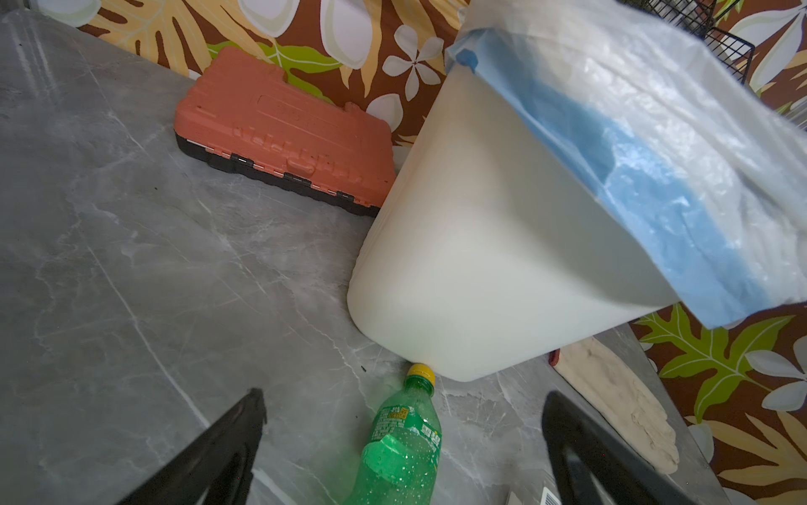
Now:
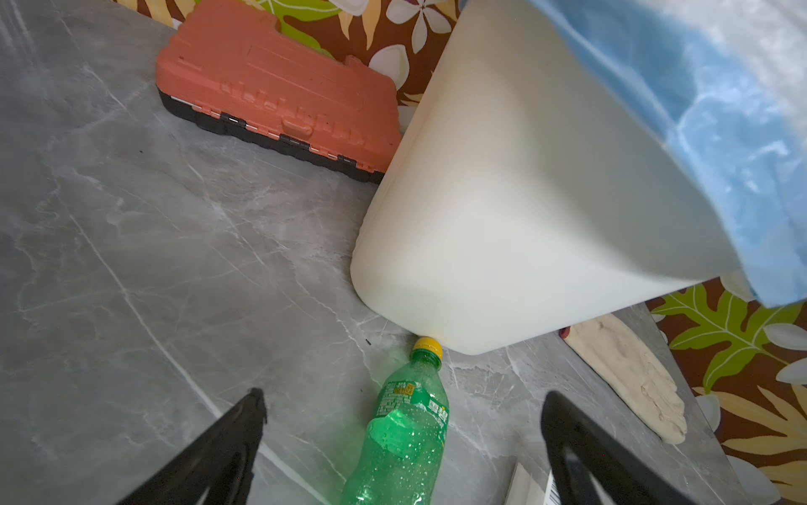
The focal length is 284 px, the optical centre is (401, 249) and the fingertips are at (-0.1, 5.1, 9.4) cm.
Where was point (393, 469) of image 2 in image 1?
[387, 492]
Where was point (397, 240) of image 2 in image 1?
[392, 270]
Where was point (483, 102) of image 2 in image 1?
[464, 156]
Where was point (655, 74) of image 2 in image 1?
[585, 147]
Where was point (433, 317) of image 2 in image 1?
[425, 343]
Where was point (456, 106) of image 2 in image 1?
[443, 158]
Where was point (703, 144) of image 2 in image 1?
[626, 198]
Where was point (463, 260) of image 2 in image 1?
[451, 289]
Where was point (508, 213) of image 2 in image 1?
[490, 248]
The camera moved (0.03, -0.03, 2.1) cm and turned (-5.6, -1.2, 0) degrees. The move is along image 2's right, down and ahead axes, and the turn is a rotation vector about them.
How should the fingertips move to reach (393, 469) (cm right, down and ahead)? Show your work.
In image 1: (387, 492)
Lens distortion: small
Corrected for the turn = (387, 492) rotated by (5.6, 1.2, 0) degrees = (394, 447)
Disparity in y = 447 - 469 = -22 px
Pixels from centre = 447 - 249 = 198 px
Depth = (focal length * move down - pixels from centre * move ahead) / disparity = (284 * (-0.03) - 198 * 2.1) / (-22) = (-8.52 - 415.8) / (-22) = -424.32 / (-22) = 19.3 cm
Right of the camera: about -0.6 cm
Down from the camera: about 14.0 cm
From the fingertips = (right, down, depth) - fingertips = (-0.6, 14.0, 19.3) - (-0.1, 5.1, 9.4) = (-0.5, 8.9, 9.9) cm
If I closed now, would that point be between the fingertips? no
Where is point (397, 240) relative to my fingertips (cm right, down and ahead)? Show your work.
In image 1: (392, 270)
Lens distortion: small
Corrected for the turn = (392, 270) rotated by (5.6, 1.2, 0) degrees = (398, 242)
Disparity in y = 242 - 240 = 2 px, too small to triangulate
Estimated depth: about 21.4 cm
Right of the camera = (x - centre x) * depth / focal length = (397 - 401) * 21.4 / 284 = -0.3 cm
Down from the camera = (y - centre y) * depth / focal length = (240 - 249) * 21.4 / 284 = -0.7 cm
From the fingertips = (right, down, depth) - fingertips = (-0.3, -0.7, 21.4) - (-0.1, 5.1, 9.4) = (-0.2, -5.8, 12.0) cm
If I closed now, would that point be between the fingertips? no
